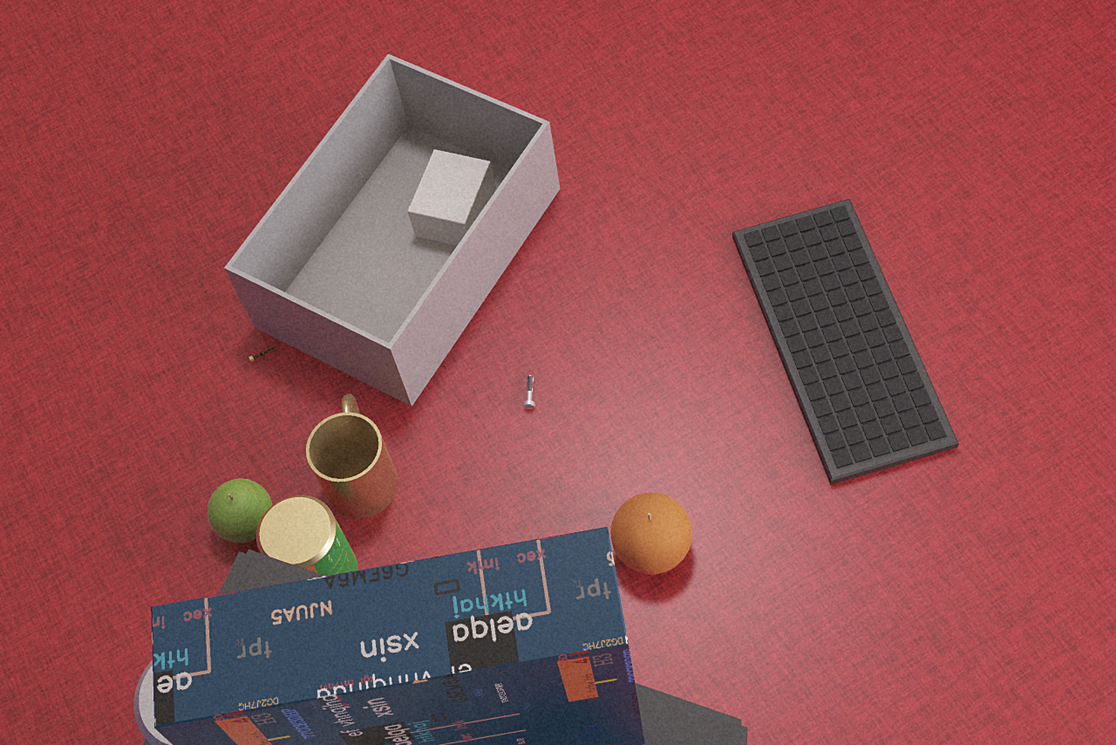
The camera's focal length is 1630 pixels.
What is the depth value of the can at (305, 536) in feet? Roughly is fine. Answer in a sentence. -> That's 5 feet.
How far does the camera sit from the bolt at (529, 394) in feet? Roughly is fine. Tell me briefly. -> Close to 5 feet.
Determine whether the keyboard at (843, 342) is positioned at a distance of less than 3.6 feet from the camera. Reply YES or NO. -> NO.
